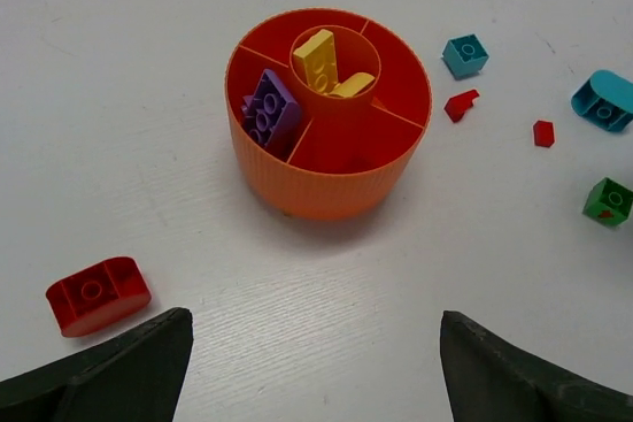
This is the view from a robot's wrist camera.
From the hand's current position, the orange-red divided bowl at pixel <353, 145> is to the right.
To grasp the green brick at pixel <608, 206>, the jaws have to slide right.
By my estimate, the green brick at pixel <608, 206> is forty-one centimetres from the camera.
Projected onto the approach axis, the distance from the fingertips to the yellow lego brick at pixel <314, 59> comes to twenty-two centimetres.
